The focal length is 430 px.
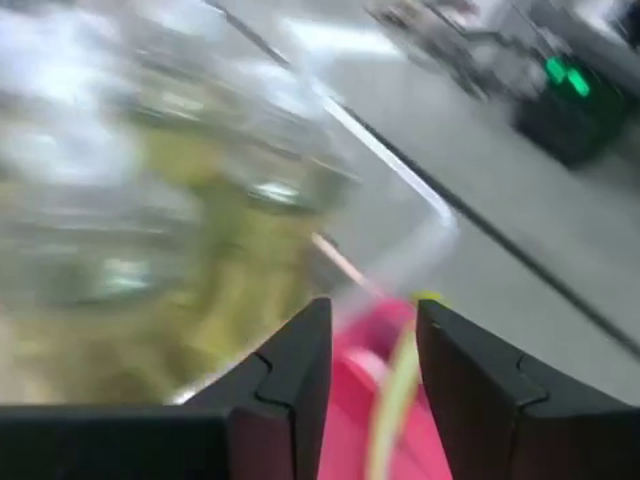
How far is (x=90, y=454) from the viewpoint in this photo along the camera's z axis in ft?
0.121

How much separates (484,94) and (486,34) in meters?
0.467

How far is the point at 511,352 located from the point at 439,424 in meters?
0.026

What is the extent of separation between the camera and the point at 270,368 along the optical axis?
0.227 feet

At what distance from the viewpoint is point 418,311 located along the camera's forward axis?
110mm

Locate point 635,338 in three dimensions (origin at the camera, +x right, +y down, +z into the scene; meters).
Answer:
(1.262, 0.392, 1.681)

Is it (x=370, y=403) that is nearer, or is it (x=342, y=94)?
(x=370, y=403)

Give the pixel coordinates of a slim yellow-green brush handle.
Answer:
(394,399)

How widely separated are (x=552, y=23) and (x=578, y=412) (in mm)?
2827

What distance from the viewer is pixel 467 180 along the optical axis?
203.0 centimetres

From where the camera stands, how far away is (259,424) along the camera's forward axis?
0.044 meters

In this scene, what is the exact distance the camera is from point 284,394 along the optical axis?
6.1cm

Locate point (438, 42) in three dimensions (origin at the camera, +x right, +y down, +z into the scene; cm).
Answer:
(81.4, -136.3, 295.4)

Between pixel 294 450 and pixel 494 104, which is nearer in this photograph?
pixel 294 450

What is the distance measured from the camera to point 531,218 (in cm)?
198.5

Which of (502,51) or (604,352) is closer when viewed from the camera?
(604,352)

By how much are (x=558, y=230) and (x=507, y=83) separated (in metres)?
1.212

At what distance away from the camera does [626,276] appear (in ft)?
6.243
